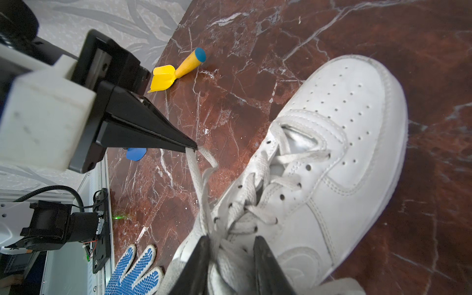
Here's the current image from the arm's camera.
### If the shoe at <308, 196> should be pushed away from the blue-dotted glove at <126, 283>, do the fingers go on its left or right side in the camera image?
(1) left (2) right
1

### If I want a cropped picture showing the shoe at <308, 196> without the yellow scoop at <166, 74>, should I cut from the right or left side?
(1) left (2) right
1

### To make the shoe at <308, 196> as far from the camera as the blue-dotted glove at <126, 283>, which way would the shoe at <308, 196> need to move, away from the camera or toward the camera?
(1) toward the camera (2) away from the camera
2

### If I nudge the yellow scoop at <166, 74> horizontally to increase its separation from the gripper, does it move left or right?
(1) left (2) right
1

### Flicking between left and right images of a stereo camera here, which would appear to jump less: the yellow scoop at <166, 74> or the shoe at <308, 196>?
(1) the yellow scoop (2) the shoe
1

